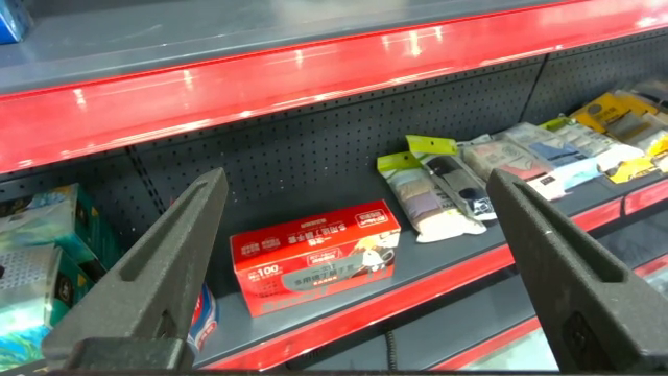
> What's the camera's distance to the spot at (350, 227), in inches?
19.6 inches
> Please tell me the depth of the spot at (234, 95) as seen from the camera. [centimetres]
22.7 centimetres
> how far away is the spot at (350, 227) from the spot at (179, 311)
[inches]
16.4 inches
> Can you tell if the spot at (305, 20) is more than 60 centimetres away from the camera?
nope
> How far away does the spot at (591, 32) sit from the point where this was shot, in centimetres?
32.1 centimetres
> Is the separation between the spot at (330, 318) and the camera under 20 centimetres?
nope
